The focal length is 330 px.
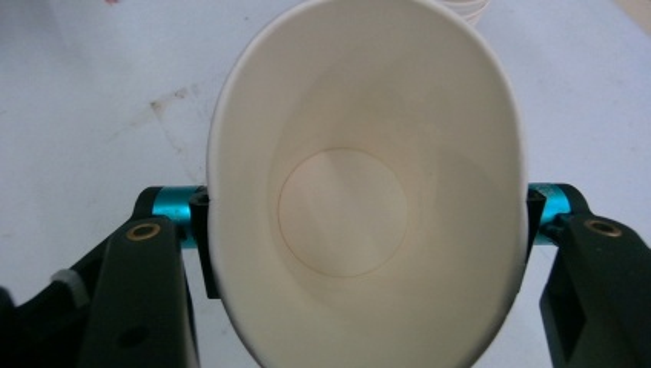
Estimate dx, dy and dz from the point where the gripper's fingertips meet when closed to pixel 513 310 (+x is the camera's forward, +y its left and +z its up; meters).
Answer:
(0.072, -0.097, -0.062)

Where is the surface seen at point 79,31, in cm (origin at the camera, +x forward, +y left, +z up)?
(21.6, 16.0, 10.1)

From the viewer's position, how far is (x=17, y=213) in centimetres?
17.7

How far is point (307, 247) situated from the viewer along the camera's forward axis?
0.127m

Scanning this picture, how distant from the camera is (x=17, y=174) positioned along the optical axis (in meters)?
0.184

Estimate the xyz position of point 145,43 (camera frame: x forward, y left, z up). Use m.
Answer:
(0.218, 0.118, 0.093)

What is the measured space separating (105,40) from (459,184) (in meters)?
0.237

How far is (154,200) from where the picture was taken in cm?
8.3

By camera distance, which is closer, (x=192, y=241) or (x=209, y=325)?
(x=192, y=241)

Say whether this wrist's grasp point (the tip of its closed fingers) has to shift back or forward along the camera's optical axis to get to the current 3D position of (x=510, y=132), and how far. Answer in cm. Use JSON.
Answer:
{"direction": "back", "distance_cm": 2.9}

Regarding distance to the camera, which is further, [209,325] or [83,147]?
[83,147]

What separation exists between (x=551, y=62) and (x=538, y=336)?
7.62 inches

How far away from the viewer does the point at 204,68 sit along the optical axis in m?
0.216

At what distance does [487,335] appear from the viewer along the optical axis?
7.3 centimetres

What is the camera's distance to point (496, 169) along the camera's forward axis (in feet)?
0.289

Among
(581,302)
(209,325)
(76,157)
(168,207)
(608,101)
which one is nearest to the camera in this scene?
(581,302)

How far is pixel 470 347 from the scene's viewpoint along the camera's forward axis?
0.073 m

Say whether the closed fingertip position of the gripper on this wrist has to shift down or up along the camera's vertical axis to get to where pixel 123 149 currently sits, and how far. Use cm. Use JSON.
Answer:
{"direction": "up", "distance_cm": 2.9}

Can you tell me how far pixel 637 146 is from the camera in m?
0.228

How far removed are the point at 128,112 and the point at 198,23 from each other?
0.258 ft

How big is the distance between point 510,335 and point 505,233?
0.132m

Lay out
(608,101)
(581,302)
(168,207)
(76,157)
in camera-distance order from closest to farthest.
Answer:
(581,302) → (168,207) → (76,157) → (608,101)

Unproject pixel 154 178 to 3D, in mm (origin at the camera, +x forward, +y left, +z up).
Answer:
(190, 97, 4)

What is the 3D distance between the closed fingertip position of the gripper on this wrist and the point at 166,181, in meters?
0.126

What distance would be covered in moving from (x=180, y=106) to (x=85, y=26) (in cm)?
8.9

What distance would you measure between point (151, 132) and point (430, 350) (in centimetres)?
19.0
